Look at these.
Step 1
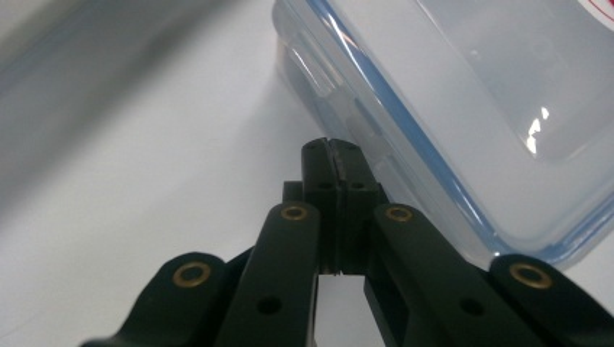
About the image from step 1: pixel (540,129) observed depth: 167 mm
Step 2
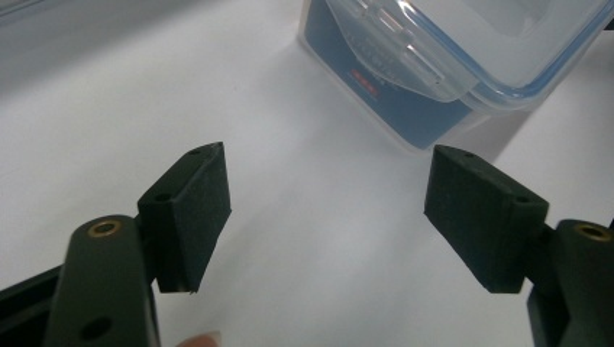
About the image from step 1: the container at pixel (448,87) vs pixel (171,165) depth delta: 28 mm
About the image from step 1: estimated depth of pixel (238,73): 148 mm
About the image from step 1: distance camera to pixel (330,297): 135 mm
